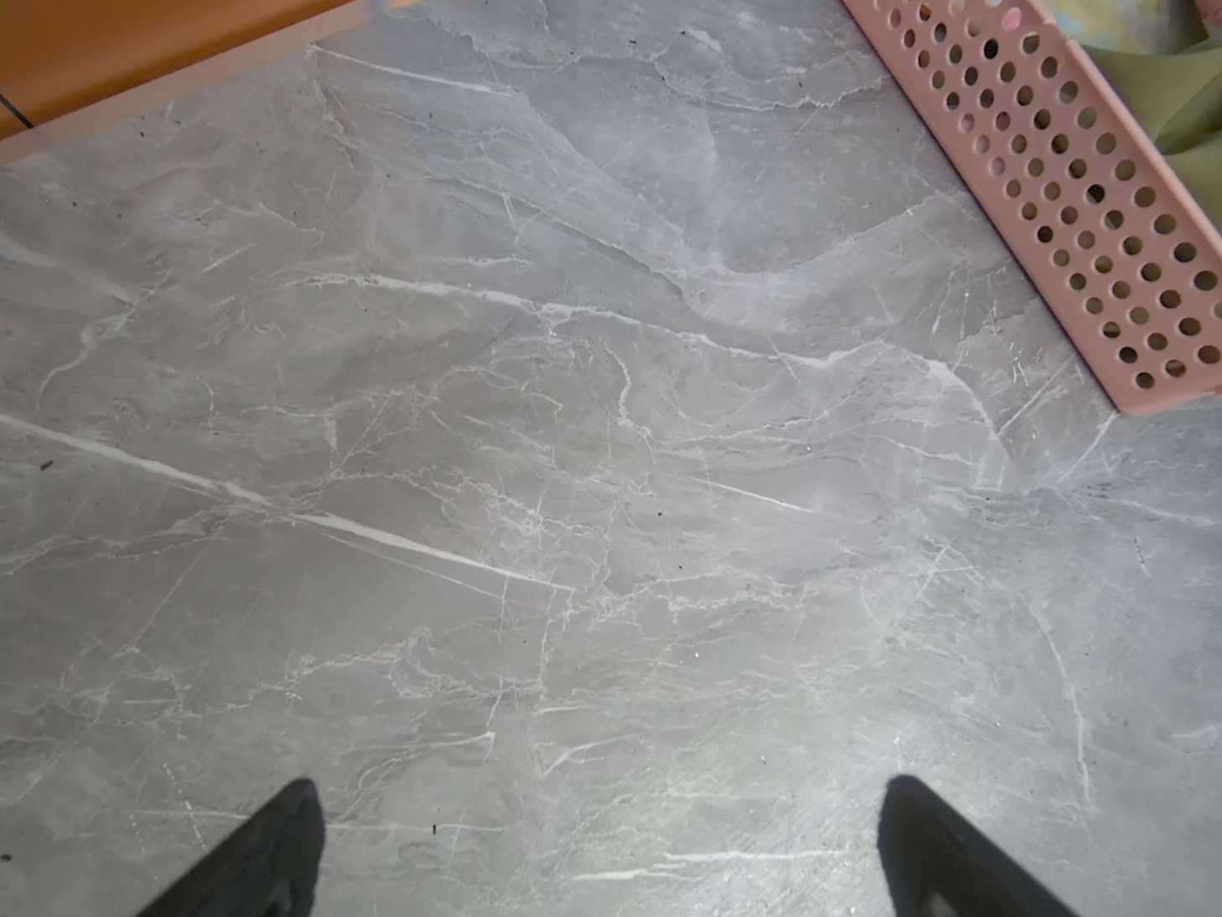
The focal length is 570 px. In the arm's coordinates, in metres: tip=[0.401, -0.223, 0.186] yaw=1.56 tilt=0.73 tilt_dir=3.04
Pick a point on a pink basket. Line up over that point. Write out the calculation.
Pink basket: pixel (1171, 323)
Spot straight below the gripper: (569, 709)
Error right in the picture ≈ 0.284 m
Error up in the picture ≈ 0.163 m
Picture right, in the arm's axes = (cos(yaw), sin(yaw)) = (cos(1.56), sin(1.56)) = (0.011, 1.000)
Picture up, in the arm's axes = (-sin(yaw), cos(yaw)) = (-1.000, 0.011)
Move = error right × picture right + error up × picture up = 0.284 × (0.011, 1.000) + 0.163 × (-1.000, 0.011) = (-0.160, 0.286) m
New position = tip + move = (0.401, -0.223) + (-0.160, 0.286) = (0.241, 0.063) m
Distance to move = √((-0.160)² + 0.286²) = 0.328 m
Lined up before the move (within 0.02 m)? 0.328 ≥ 0.02, so no
